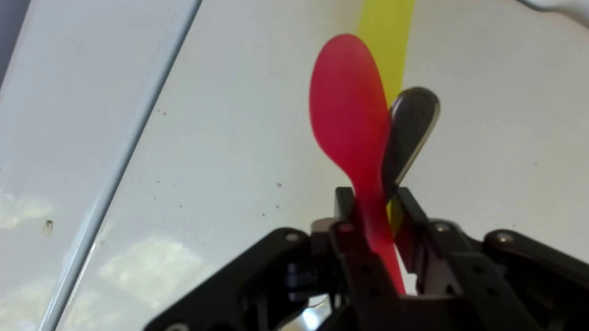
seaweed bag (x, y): not in the image
